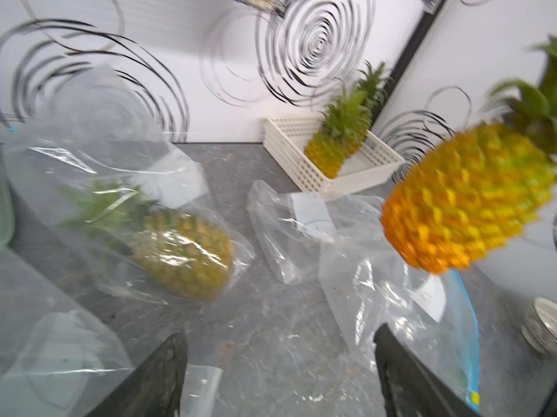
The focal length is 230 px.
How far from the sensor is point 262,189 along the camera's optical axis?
429 mm

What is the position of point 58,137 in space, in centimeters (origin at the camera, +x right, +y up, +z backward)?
(-21.2, 6.4, -22.5)

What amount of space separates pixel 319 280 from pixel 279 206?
0.145 metres

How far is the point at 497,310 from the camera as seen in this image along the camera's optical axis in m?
0.500

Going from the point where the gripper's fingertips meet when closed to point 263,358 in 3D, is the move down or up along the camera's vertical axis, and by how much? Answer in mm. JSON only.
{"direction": "down", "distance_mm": 135}

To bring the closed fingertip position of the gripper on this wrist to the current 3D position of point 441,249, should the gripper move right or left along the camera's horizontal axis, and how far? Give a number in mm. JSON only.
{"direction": "right", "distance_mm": 141}

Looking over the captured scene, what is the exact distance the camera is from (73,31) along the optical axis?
383 mm

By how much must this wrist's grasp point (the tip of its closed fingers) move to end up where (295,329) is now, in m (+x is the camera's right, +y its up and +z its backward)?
(0.024, -0.117, -0.249)

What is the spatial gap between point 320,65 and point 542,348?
0.738 meters

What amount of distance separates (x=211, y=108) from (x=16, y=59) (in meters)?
0.322

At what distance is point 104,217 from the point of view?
0.245 metres

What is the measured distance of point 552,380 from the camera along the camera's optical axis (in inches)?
16.56

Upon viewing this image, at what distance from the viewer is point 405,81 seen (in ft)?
2.416

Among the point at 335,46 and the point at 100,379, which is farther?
the point at 335,46

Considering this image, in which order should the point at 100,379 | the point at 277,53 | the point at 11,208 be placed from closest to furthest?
the point at 100,379 → the point at 11,208 → the point at 277,53

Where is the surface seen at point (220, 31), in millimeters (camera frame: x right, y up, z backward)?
(-117, 334, -473)

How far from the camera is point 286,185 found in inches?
22.31

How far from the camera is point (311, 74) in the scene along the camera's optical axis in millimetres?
632

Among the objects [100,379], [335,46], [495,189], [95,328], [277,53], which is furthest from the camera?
[335,46]

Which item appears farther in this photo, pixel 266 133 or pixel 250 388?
pixel 266 133

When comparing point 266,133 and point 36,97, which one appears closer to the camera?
point 36,97

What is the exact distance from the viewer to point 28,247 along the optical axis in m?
0.310

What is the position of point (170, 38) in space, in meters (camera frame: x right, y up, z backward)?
(-0.205, 0.302, -0.446)

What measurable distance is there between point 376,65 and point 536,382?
767 mm

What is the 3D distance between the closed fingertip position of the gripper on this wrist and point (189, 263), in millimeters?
202

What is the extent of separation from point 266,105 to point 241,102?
0.073 m

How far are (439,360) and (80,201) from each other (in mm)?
541
